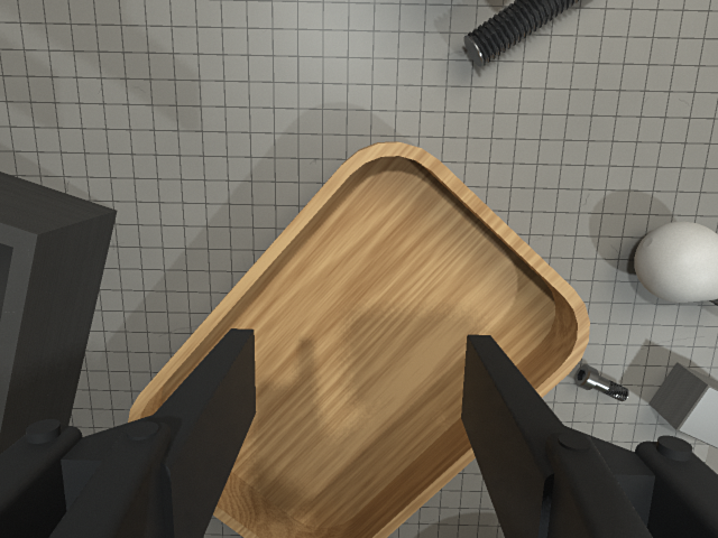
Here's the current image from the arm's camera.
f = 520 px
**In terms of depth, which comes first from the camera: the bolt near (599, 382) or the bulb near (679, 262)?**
It's the bulb.

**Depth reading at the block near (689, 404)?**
It's roughly 10.1 inches from the lens.

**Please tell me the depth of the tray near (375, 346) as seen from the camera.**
Maybe 10.8 inches.

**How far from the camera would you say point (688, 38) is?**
It's about 9.3 inches away.

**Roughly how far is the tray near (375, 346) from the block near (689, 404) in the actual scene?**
It comes to 6.2 inches.

